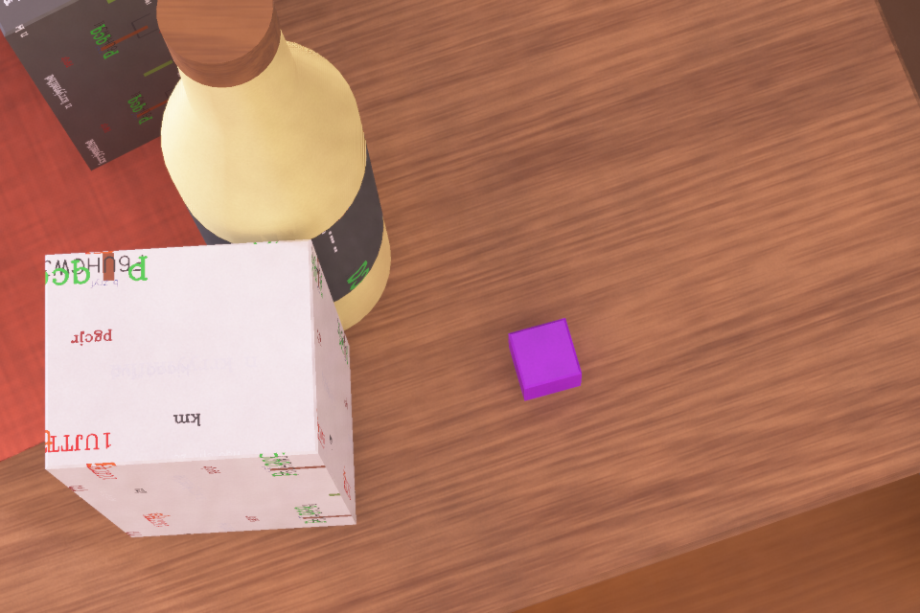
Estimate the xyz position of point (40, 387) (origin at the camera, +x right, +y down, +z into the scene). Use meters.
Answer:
(-0.151, 0.029, 0.744)

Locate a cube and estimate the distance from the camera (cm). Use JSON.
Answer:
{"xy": [544, 359], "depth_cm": 72.0}

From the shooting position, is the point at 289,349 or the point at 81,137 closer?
the point at 289,349

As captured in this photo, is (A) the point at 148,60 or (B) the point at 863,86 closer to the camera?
(A) the point at 148,60

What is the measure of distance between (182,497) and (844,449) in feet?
0.77

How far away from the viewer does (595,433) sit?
28.91 inches

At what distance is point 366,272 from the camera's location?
2.318 feet

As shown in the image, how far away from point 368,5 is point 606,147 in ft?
0.35

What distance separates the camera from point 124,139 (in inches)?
29.63

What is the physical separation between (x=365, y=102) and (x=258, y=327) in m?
0.18

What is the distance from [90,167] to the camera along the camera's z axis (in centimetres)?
76.0

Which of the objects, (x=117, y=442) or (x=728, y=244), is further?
(x=728, y=244)

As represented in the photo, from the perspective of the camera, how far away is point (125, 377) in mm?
605

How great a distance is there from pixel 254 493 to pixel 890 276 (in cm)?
24.8

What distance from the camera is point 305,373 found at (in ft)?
1.98

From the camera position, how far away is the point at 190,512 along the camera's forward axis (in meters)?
0.69

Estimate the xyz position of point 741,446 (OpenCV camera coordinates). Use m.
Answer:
(0.099, 0.050, 0.731)

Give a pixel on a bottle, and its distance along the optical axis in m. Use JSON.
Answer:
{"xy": [271, 145], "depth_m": 0.583}

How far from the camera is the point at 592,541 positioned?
724 mm
